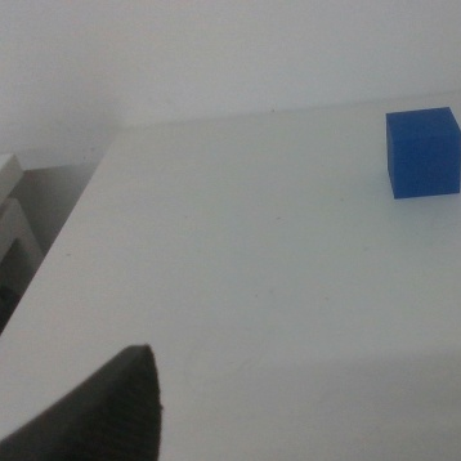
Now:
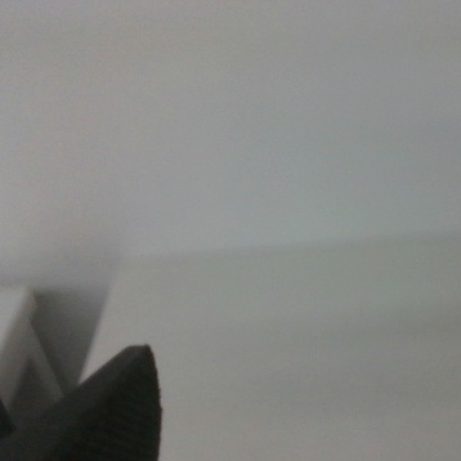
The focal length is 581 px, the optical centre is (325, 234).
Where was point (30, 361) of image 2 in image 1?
[15, 240]
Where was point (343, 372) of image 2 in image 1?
[375, 204]
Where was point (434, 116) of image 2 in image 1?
out of view
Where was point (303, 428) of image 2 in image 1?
[323, 254]
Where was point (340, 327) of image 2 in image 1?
[372, 166]
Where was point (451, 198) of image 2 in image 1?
out of view
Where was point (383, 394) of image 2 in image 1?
[427, 220]
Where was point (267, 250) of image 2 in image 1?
[286, 111]
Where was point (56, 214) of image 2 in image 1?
[40, 63]
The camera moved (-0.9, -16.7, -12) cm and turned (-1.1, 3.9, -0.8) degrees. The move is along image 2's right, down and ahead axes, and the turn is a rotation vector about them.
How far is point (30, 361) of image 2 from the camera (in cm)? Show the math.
In image 1: (15, 240)
Lens distortion: small
With the camera's turn undone = (15, 240) rotated by (1.1, -3.9, 0.8) degrees = (-38, 224)
Parallax in y = 224 - 361 = -137 px
Pixels from centre = 224 - 234 = -10 px
Depth = (focal length * move down - pixels from centre * move ahead) / parallax = (581 * (-16.7) - (-10) * (-12)) / (-137) = (-9702.7 - 120) / (-137) = -9822.7 / (-137) = 71.7 cm
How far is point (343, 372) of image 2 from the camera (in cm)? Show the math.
In image 1: (375, 204)
Lens distortion: small
With the camera's turn undone = (375, 204) rotated by (1.1, -3.9, 0.8) degrees = (336, 193)
Parallax in y = 193 - 372 = -179 px
Pixels from centre = 193 - 234 = -41 px
Depth = (focal length * move down - pixels from centre * move ahead) / parallax = (581 * (-16.7) - (-41) * (-12)) / (-179) = (-9702.7 - 492) / (-179) = -10194.7 / (-179) = 57.0 cm
